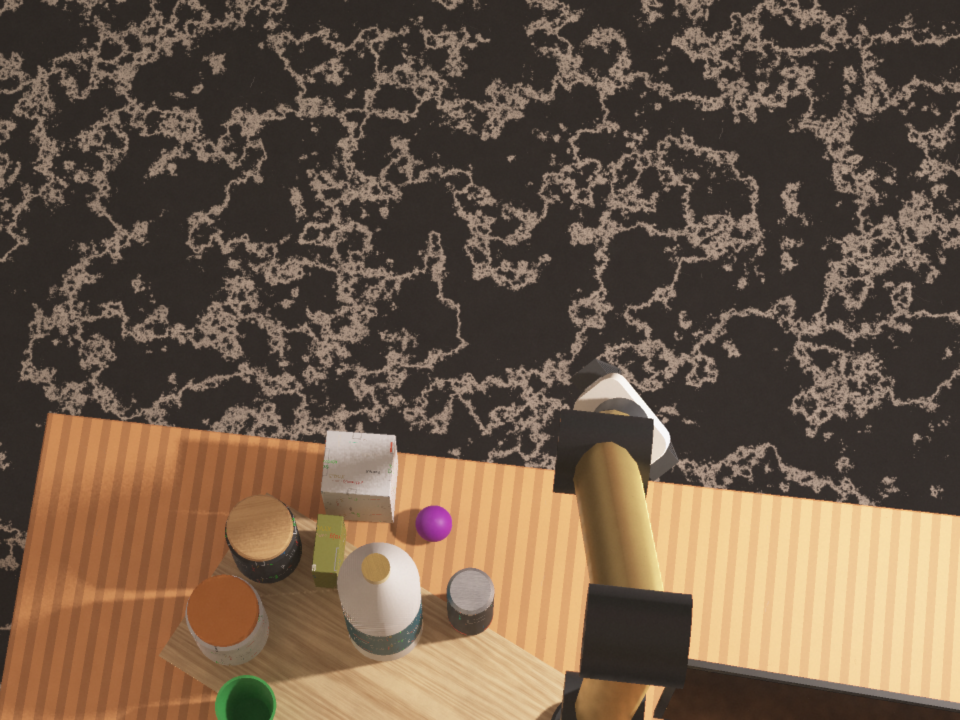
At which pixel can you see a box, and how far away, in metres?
(328, 550), 2.862 metres

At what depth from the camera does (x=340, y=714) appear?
2.896 m

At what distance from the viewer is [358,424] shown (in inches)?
154.75

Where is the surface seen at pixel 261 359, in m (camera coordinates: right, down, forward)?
(-0.341, -0.001, 3.960)

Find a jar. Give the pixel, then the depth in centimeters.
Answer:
(227,620), 280.6 centimeters

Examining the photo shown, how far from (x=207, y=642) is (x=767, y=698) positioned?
2.094ft

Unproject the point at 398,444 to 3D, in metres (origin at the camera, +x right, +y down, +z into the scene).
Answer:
(-0.126, 0.131, 3.922)

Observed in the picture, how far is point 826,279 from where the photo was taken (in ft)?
13.129

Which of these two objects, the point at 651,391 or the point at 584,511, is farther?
the point at 651,391

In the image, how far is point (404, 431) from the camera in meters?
3.928

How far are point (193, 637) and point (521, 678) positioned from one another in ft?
1.246

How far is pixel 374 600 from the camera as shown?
104.90 inches

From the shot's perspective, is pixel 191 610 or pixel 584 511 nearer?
pixel 584 511

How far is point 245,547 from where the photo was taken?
282.4 centimetres

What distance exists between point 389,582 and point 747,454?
4.487 feet

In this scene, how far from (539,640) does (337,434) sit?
1.110 feet

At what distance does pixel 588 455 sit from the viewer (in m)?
2.308

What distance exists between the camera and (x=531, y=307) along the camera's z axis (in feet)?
13.079
